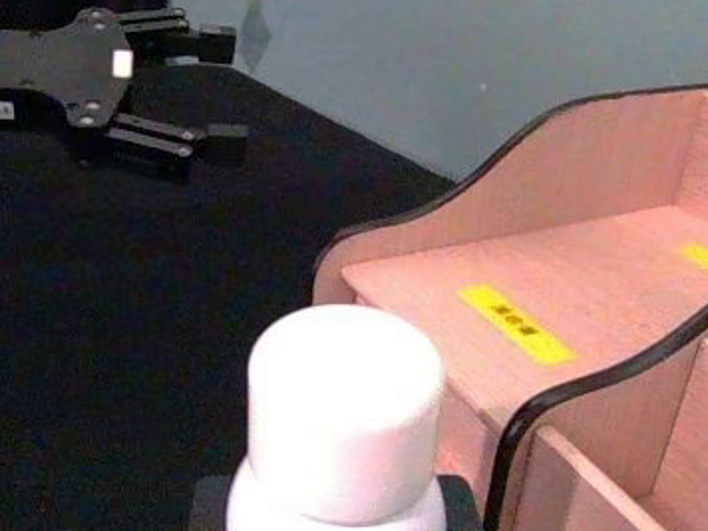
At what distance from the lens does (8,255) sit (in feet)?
1.501

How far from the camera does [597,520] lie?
0.643ft

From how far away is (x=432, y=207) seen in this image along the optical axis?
311 millimetres

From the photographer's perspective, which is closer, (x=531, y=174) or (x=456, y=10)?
(x=531, y=174)

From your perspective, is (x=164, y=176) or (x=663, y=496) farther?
(x=164, y=176)

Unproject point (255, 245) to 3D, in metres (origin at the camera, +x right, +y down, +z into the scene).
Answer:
(-0.063, -0.013, 0.493)

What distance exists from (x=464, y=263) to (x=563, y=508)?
0.389 feet

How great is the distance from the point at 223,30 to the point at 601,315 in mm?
231

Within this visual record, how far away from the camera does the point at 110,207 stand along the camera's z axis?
0.528 metres

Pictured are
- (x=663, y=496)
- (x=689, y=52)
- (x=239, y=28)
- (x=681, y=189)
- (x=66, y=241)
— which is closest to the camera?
(x=663, y=496)

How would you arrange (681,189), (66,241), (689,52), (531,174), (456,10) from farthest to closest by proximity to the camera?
(456,10), (66,241), (689,52), (681,189), (531,174)

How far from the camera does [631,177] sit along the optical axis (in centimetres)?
35.1

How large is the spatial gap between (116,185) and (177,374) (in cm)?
23.7

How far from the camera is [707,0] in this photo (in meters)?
0.414

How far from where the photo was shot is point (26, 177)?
22.11 inches

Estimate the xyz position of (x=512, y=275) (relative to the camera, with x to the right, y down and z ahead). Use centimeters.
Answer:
(5.9, 0.4, 30.1)

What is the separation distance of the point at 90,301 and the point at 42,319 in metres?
0.029

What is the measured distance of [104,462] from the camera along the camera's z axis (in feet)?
1.033

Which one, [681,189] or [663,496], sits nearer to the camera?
[663,496]

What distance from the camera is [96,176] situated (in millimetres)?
571

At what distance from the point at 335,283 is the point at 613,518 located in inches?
5.48

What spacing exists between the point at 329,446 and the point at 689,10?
38.8 cm

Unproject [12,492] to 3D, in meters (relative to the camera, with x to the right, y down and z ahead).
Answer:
(-0.133, 0.089, 0.296)
